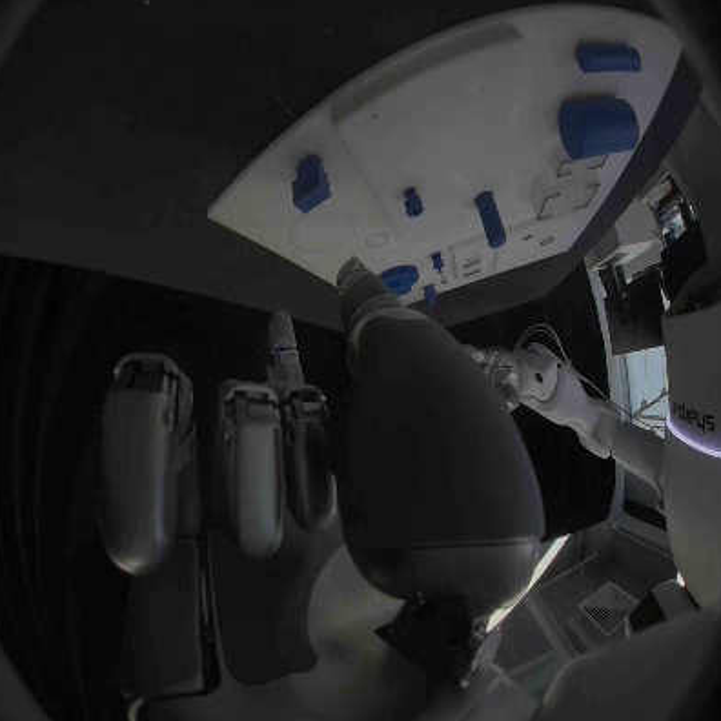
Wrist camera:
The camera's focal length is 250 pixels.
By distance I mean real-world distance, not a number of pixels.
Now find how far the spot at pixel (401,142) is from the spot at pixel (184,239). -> Around 187 mm
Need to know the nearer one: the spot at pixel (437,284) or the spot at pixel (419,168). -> The spot at pixel (419,168)
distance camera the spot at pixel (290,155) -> Around 133 mm
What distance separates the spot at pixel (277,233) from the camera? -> Around 200 mm
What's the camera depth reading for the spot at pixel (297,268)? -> Around 272 mm
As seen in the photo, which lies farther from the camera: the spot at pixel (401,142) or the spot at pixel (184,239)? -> The spot at pixel (184,239)
